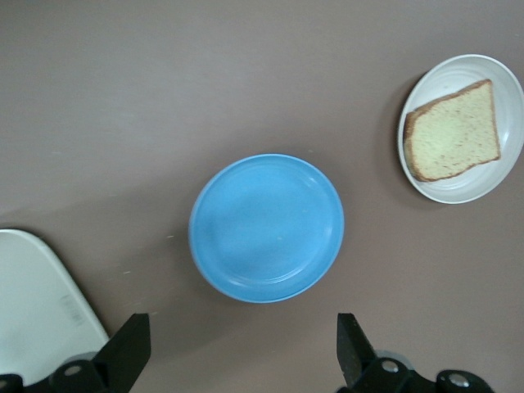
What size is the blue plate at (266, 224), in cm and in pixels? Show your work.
True span ≈ 20.2 cm
Edges: (189, 228), (343, 228)
Apparent span = 343 − 189 = 154 px
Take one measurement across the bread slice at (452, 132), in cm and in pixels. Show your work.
True span ≈ 10.9 cm
Edges: (439, 98), (468, 169)
Apparent span = √((468 − 439)² + (169 − 98)²) = 77 px
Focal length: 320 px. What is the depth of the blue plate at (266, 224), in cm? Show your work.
Depth = focal length × true span ÷ apparent span = 320 × 20.2 ÷ 154 = 42.0 cm
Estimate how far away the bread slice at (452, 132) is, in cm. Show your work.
Depth = focal length × true span ÷ apparent span = 320 × 10.9 ÷ 77 = 45.3 cm
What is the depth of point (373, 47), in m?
0.41
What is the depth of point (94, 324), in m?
0.39
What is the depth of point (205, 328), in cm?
44.6
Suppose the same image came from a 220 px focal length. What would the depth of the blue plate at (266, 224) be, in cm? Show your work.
Depth = focal length × true span ÷ apparent span = 220 × 20.2 ÷ 154 = 28.9 cm
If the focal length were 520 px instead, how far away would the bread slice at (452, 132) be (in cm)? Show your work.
Depth = focal length × true span ÷ apparent span = 520 × 10.9 ÷ 77 = 73.6 cm
